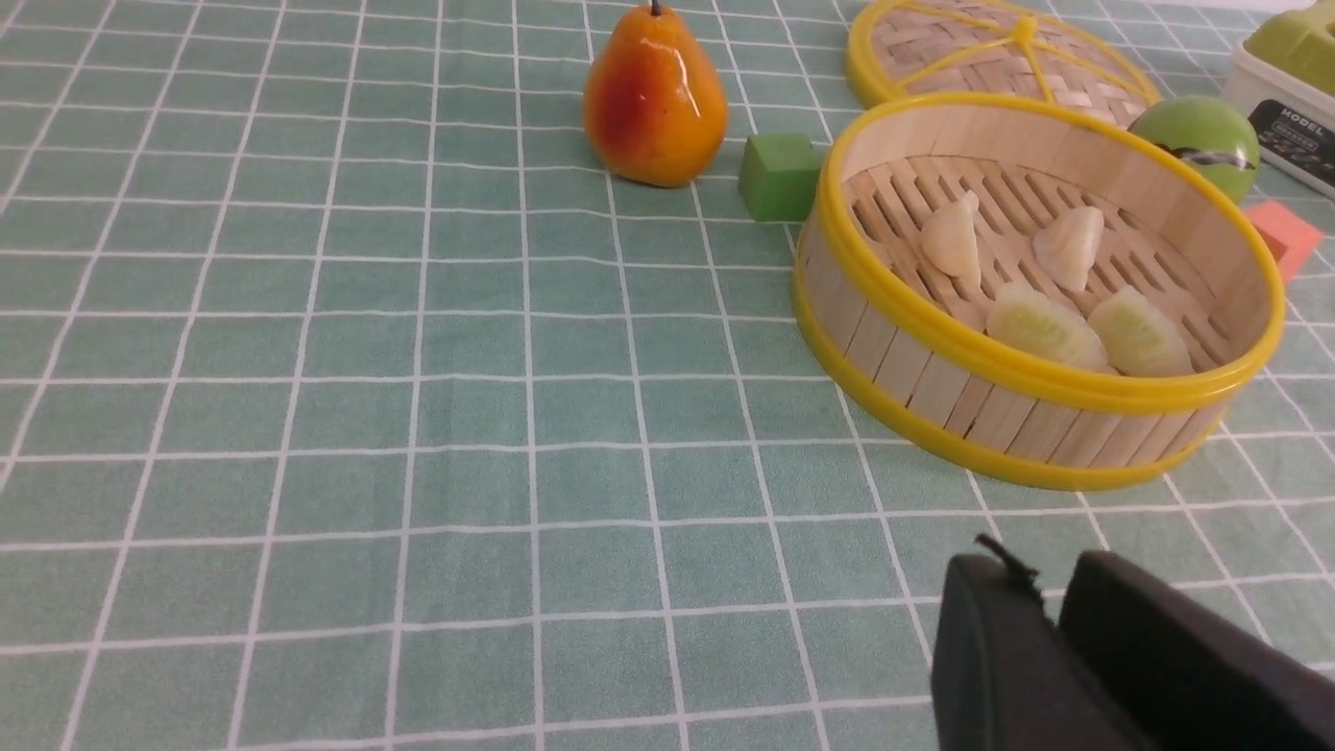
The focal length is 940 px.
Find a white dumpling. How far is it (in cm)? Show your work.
Location: (947, 227)
Opposite edges: (921, 240), (975, 238)
Apparent size = √((975 - 921)² + (240 - 238)²) = 54 px
Actual size ≈ 2.5 cm
Depth = focal length × actual size / apparent size = 940 × 2.5 / 54 = 43.5 cm
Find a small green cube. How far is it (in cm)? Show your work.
Location: (780, 160)
Opposite edges: (780, 134), (780, 220)
Apparent size = 220 - 134 = 86 px
Actual size ≈ 4.7 cm
Depth = focal length × actual size / apparent size = 940 × 4.7 / 86 = 51.4 cm
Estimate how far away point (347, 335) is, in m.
0.419
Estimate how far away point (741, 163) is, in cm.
52.9
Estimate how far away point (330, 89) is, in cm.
55.2
